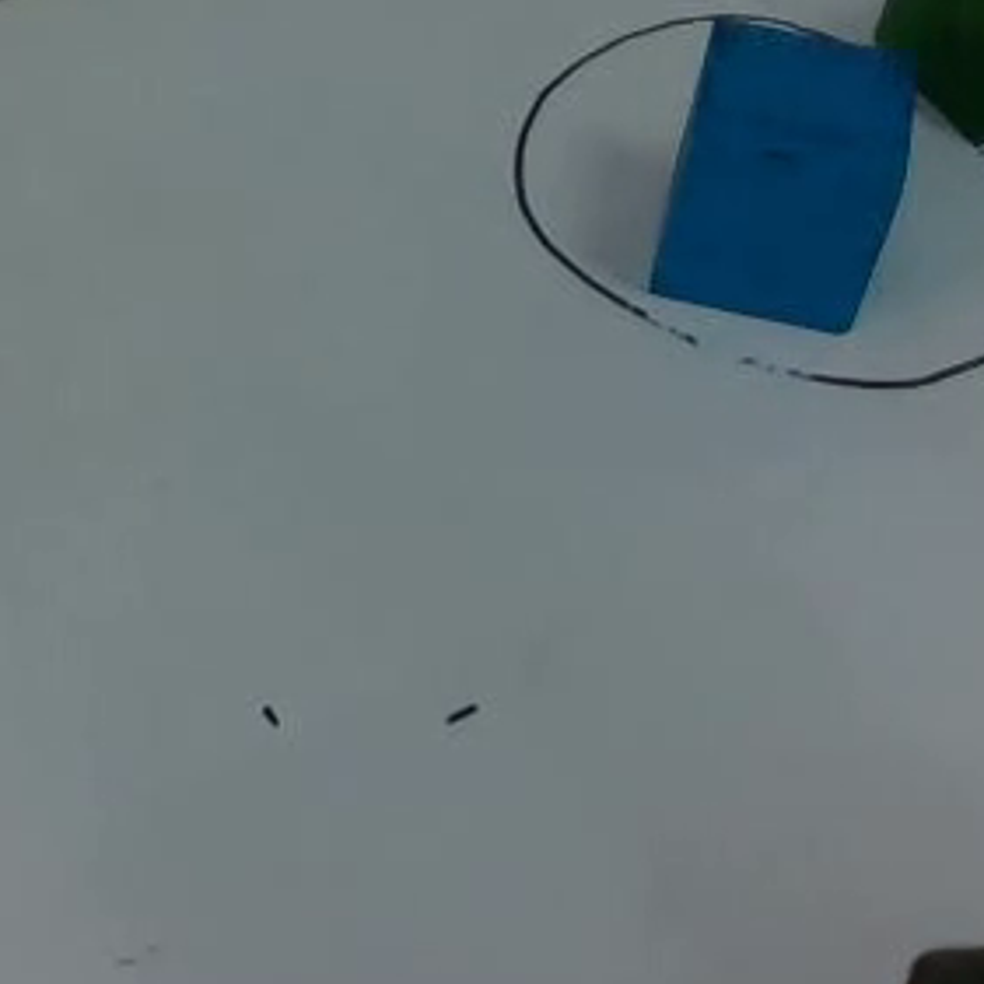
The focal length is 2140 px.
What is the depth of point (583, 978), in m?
0.415
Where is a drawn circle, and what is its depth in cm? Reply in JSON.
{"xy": [954, 295], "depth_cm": 54.1}
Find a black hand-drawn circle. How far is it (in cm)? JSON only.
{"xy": [590, 278], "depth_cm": 54.2}
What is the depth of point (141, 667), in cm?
46.0
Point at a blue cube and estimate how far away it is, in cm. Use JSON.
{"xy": [800, 127], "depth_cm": 49.9}
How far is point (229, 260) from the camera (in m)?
0.541
